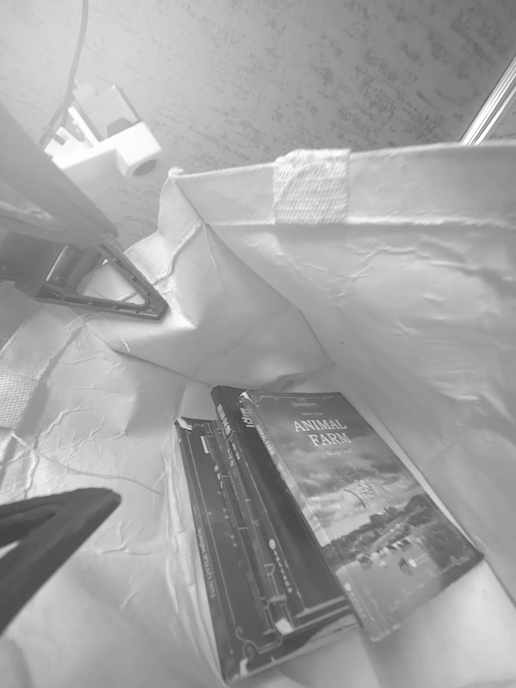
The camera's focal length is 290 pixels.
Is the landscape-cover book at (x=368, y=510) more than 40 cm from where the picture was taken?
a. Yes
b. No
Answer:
b
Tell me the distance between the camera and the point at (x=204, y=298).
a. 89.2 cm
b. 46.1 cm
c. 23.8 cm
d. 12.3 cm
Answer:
c
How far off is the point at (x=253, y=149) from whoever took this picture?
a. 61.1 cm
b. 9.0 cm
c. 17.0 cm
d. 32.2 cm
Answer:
a
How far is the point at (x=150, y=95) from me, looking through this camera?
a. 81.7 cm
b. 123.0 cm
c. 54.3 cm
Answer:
c
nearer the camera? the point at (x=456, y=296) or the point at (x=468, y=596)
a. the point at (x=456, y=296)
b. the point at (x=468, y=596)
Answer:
a
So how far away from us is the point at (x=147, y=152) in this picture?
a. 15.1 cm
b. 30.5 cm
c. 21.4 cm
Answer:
c
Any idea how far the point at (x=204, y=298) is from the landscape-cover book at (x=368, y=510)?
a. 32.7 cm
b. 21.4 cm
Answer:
b
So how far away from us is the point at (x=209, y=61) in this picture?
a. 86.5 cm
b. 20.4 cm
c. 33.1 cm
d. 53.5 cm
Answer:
d
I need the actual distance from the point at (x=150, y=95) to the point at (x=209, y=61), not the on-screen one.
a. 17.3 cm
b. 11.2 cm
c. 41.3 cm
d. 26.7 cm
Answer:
b
